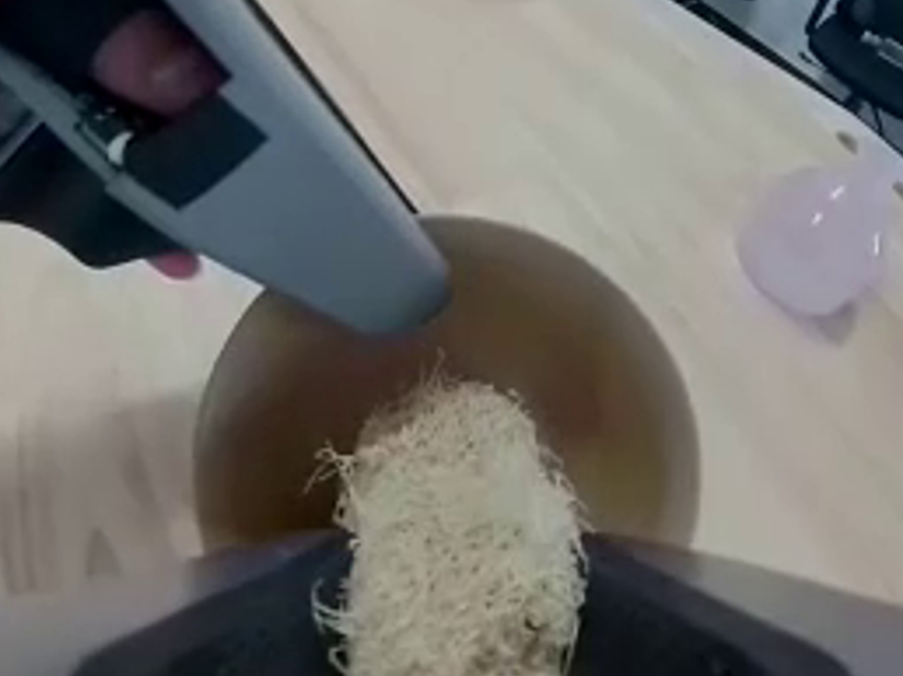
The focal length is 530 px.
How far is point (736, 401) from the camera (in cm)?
22.8
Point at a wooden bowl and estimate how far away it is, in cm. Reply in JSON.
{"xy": [540, 323], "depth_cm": 12.9}
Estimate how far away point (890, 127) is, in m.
1.688
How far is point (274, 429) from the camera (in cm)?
12.5
